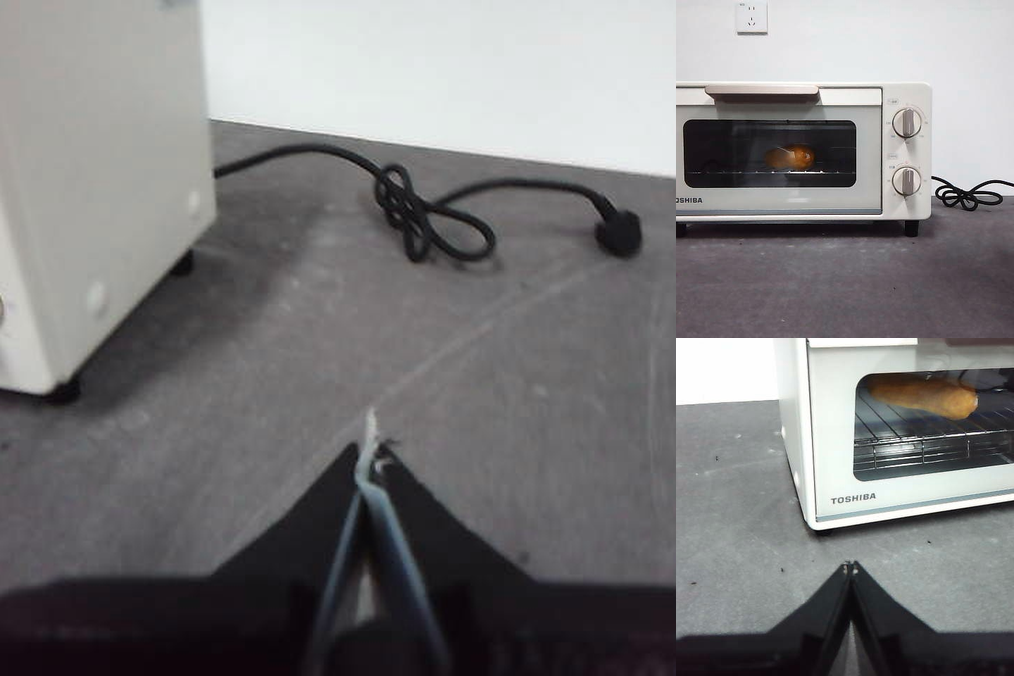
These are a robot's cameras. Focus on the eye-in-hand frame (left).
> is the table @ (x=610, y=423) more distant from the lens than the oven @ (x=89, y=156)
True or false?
True
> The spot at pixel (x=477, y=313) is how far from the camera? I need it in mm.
430
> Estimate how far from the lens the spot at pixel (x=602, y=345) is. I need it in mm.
403
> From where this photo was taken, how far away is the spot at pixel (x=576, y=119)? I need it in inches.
25.5
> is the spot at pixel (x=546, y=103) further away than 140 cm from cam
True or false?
False
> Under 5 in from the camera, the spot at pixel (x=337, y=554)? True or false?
True
